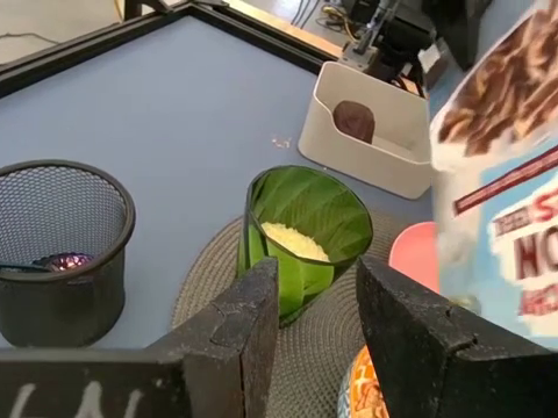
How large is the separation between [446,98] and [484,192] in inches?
4.19

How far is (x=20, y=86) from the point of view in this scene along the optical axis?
42.1 cm

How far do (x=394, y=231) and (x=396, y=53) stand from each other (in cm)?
34.8

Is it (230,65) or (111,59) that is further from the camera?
(230,65)

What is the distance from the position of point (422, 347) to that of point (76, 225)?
0.258 m

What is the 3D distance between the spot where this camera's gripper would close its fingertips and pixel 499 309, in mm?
145

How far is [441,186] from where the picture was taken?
27.8 cm

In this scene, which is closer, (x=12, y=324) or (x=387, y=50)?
(x=12, y=324)

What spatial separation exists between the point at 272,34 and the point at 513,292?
650 mm

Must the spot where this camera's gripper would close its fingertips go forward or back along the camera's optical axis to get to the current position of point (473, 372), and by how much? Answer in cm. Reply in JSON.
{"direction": "back", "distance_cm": 5.8}

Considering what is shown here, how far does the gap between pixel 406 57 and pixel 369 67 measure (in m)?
0.064

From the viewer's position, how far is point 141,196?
36.9 centimetres

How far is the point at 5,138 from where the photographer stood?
1.207 feet

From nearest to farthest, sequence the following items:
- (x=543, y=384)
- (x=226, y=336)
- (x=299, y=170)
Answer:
(x=543, y=384) < (x=226, y=336) < (x=299, y=170)

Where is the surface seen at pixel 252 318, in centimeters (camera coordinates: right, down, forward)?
(-0.5, 2.0, 6.8)

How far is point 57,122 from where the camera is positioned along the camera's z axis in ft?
1.327

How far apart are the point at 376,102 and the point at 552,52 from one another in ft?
1.126

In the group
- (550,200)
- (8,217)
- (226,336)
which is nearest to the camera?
(226,336)

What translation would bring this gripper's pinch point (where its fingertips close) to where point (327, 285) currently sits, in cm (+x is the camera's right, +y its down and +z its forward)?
(2.1, 3.1, 14.5)

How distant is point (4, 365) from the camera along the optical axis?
3.5cm

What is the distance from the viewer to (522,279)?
19.1 centimetres

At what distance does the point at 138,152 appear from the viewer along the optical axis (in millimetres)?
410

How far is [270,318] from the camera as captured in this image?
0.084 m

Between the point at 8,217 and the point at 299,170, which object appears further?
the point at 299,170

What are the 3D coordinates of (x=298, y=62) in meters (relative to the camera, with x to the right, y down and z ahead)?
(0.035, -0.265, 0.679)

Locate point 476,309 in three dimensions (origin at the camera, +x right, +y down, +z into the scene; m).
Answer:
(0.115, 0.059, 0.216)

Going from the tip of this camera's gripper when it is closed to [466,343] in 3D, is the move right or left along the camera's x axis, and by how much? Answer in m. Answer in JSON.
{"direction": "right", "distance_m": 0.018}
